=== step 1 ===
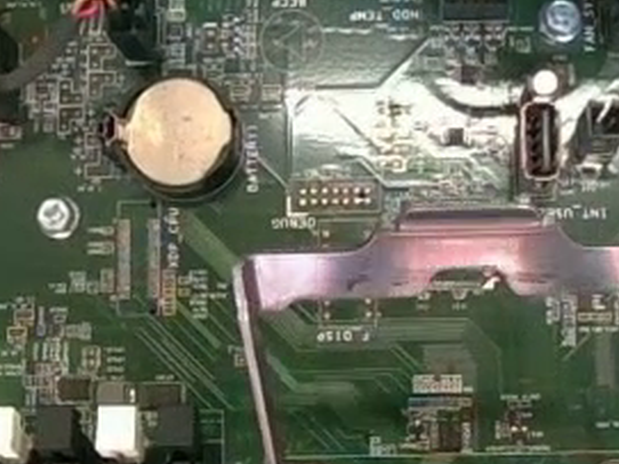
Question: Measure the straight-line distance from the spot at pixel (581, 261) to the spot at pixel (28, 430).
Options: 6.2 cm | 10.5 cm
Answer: 10.5 cm

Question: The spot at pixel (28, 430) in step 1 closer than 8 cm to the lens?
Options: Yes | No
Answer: No

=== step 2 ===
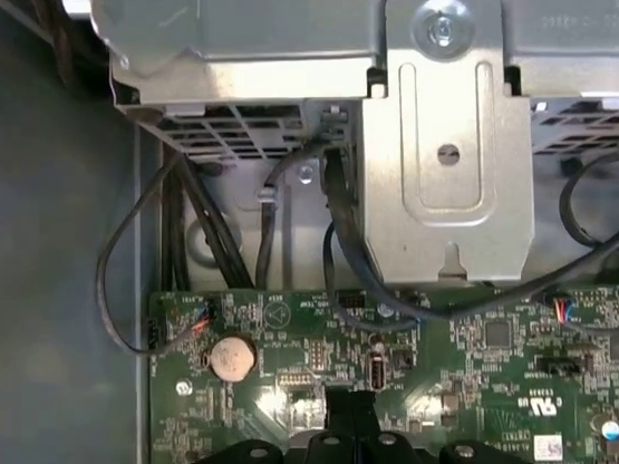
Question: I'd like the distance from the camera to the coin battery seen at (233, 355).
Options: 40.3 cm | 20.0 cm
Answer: 20.0 cm

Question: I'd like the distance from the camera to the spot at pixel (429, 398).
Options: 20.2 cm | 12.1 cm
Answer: 20.2 cm

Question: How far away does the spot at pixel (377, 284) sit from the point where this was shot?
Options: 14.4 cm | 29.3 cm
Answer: 14.4 cm

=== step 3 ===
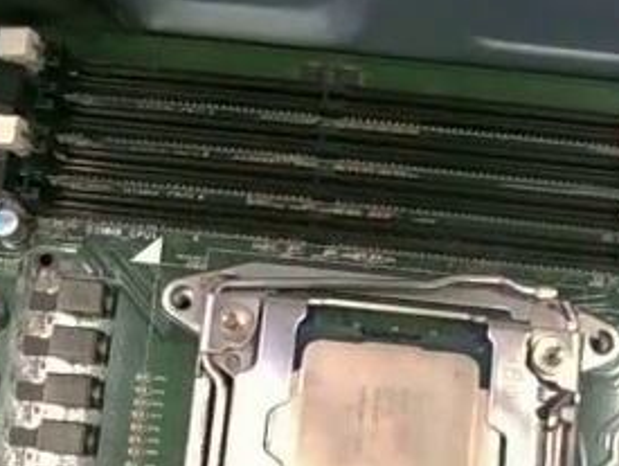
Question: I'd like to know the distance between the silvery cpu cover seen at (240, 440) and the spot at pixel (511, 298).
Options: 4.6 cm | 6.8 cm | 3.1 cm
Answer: 6.8 cm

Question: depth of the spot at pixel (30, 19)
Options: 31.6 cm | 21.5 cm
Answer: 21.5 cm

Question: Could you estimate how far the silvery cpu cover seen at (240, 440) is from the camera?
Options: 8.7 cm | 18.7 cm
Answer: 18.7 cm

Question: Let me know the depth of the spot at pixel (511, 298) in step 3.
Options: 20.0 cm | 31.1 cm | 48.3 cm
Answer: 20.0 cm

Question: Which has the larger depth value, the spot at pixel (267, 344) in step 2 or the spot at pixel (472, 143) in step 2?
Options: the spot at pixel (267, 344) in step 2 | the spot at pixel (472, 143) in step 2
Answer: the spot at pixel (267, 344) in step 2

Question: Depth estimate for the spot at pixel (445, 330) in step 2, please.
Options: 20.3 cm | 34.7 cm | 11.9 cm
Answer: 20.3 cm

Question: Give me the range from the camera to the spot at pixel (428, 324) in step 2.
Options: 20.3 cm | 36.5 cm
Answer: 20.3 cm

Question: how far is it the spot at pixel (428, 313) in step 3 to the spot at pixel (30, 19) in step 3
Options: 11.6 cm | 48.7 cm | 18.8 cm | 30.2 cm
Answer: 11.6 cm

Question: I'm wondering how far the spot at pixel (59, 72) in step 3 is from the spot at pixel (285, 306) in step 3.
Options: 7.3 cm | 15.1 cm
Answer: 7.3 cm

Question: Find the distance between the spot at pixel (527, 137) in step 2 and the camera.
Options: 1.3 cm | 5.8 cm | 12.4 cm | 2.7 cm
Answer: 12.4 cm

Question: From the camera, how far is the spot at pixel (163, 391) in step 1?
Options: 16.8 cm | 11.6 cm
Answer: 16.8 cm

